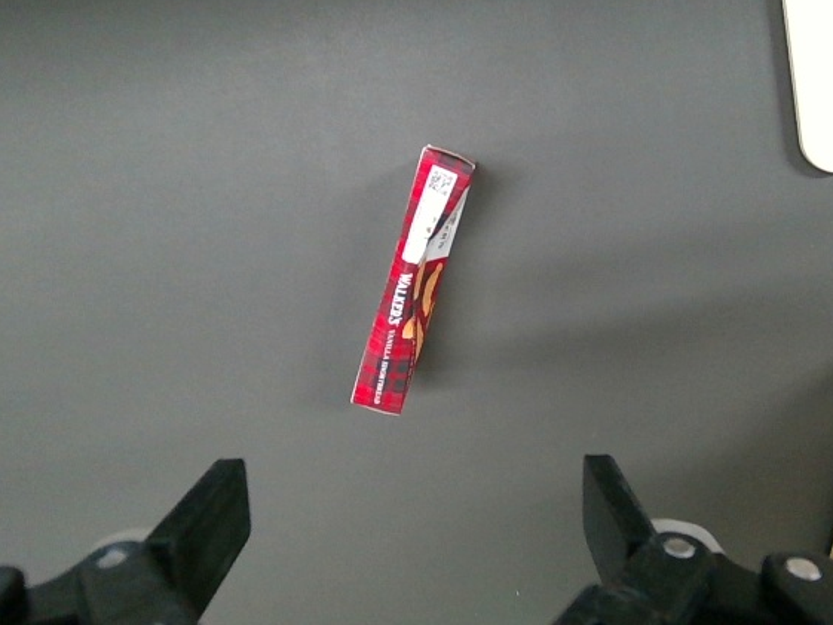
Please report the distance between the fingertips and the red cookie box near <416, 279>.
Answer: Roughly 284 mm.
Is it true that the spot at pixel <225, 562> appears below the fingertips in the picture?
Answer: Yes.
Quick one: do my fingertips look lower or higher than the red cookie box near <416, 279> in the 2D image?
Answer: Lower.
